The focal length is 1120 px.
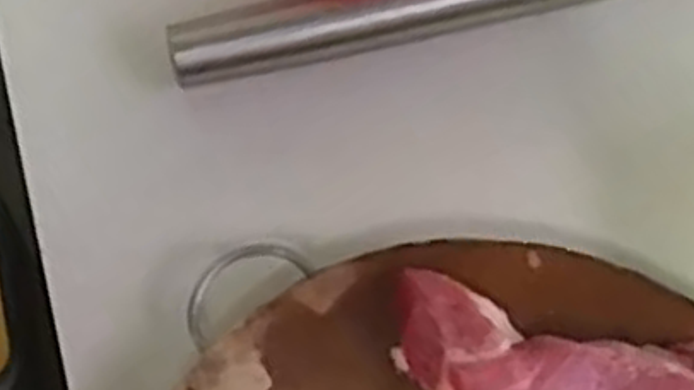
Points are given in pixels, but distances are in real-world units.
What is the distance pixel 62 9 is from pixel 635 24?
0.296 metres

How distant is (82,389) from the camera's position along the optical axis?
0.512m

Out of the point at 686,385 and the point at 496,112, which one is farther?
the point at 496,112

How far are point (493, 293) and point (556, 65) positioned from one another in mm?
136

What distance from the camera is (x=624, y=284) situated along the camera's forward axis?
51.4 cm

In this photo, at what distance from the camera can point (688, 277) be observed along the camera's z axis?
0.560 meters

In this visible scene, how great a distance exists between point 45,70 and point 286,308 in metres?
0.185

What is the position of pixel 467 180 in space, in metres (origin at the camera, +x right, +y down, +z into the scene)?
(0.058, -0.007, 0.556)

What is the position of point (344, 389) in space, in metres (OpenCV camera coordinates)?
(-0.001, 0.084, 0.487)

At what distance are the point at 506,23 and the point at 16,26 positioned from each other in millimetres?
249

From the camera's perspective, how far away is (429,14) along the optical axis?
564 millimetres

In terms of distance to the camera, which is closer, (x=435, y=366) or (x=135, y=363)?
(x=435, y=366)

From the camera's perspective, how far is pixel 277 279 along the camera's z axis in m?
0.517

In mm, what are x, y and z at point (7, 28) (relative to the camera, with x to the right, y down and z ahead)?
(-174, -86, 566)

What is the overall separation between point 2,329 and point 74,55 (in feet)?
1.473

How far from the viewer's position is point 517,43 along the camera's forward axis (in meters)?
0.572

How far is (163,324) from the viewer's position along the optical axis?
52.9 centimetres

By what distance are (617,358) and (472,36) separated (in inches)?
7.28

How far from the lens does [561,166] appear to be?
555 mm

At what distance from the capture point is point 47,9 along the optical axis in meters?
0.575
